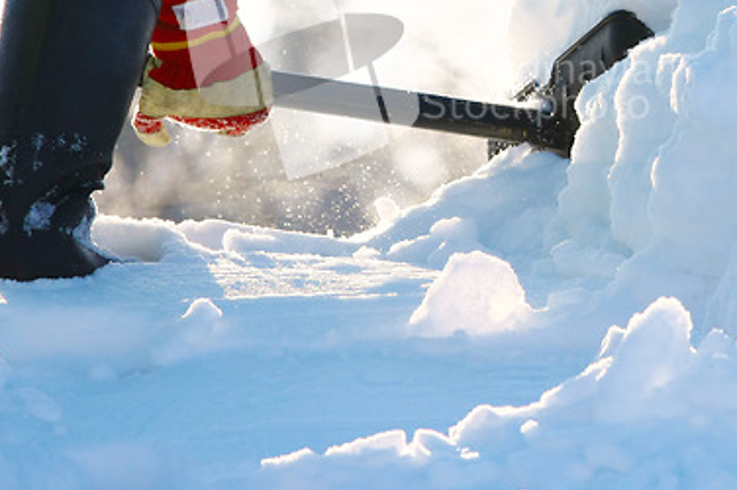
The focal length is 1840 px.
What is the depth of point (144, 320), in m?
1.507
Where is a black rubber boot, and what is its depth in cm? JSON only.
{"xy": [69, 69], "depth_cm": 156.8}
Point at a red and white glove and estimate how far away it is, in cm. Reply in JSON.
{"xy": [202, 67], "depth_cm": 186.9}
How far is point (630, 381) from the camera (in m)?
1.294
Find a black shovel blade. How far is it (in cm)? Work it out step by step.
Location: (581, 73)
Opposite edges: (492, 155), (634, 14)
Span in the image = √((634 − 492)² + (155 − 14)²) = 200 px
Physical span ≈ 24.4 cm
Depth = focal length × physical span ÷ span in the image = 1840 × 24.4 ÷ 200 = 224.5 cm
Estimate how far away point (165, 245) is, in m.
1.778
